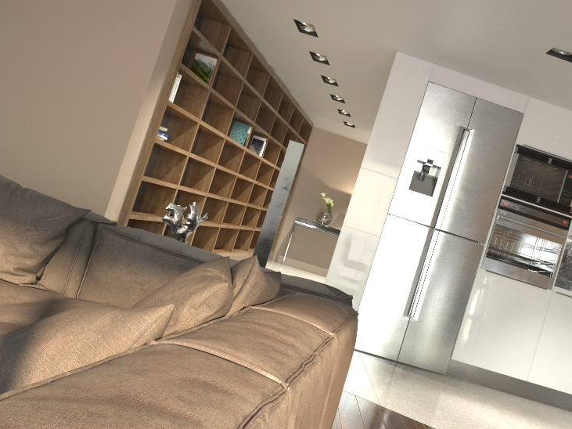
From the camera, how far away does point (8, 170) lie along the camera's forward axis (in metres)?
5.48

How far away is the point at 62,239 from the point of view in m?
2.78

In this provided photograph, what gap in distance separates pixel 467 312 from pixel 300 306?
12.8 feet

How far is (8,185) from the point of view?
108 inches

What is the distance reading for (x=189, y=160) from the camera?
7455 millimetres

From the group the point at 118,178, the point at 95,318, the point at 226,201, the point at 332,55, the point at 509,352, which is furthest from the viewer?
the point at 226,201

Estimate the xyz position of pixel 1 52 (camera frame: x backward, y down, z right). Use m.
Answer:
(-5.54, -1.23, -2.12)

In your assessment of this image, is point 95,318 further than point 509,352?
No

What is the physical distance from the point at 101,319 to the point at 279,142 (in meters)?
8.84

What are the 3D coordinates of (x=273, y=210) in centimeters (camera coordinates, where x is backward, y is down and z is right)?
(-328, -2, -6)

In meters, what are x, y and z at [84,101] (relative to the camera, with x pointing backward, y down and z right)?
(-5.41, -0.85, -1.49)

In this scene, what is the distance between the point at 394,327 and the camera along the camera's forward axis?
18.8 ft

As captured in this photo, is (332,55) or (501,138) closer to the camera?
(501,138)

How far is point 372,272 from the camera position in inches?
226

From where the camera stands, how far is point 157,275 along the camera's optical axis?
2729 millimetres

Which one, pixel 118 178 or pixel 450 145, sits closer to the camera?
pixel 118 178

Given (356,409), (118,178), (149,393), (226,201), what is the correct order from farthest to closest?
(226,201)
(118,178)
(356,409)
(149,393)

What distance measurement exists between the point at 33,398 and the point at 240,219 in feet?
27.6

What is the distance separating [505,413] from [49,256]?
3482 millimetres

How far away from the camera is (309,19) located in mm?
5695

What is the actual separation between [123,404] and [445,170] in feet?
16.8

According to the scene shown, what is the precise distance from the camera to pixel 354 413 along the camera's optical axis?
376 centimetres

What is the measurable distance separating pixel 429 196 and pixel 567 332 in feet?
5.50
